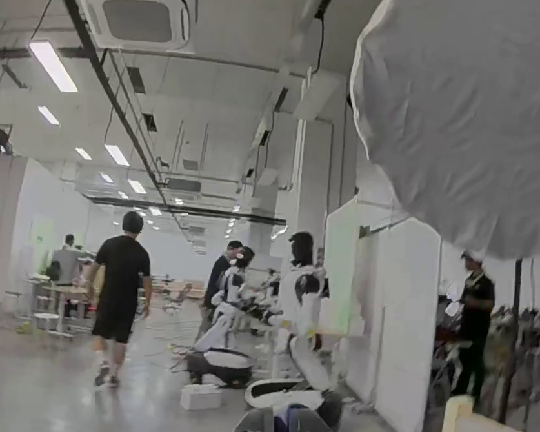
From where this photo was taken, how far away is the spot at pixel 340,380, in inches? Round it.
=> 155in
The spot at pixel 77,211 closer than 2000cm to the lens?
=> yes
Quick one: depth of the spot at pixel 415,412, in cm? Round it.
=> 224cm
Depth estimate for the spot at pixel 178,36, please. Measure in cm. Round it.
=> 309cm
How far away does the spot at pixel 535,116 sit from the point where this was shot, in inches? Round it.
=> 26in
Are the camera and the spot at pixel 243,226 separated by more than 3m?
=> yes
